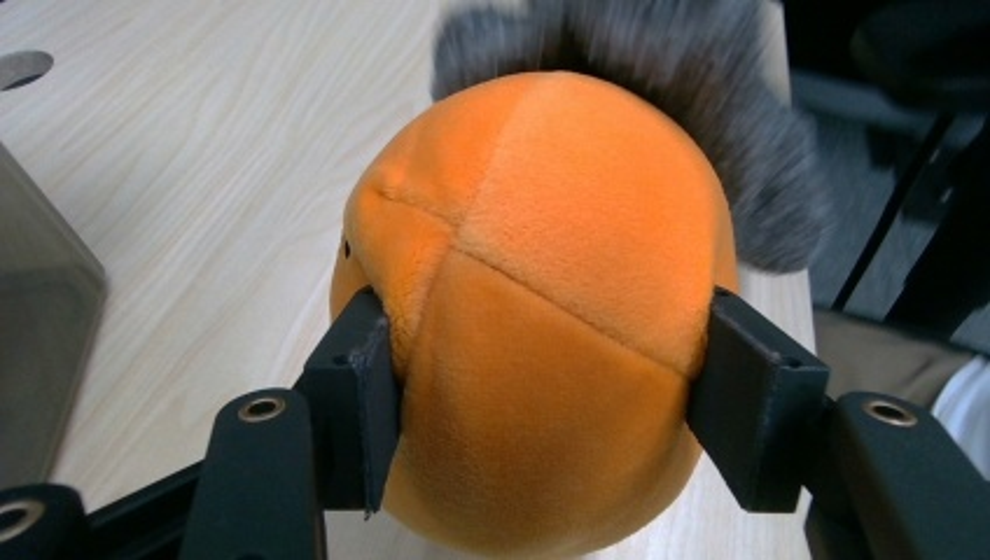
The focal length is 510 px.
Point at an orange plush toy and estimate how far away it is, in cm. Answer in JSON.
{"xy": [538, 246], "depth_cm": 8.2}
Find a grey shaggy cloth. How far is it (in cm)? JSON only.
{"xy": [668, 47], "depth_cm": 10.0}
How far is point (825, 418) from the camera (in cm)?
7.0
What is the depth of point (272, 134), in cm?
30.8
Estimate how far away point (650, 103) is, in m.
0.106
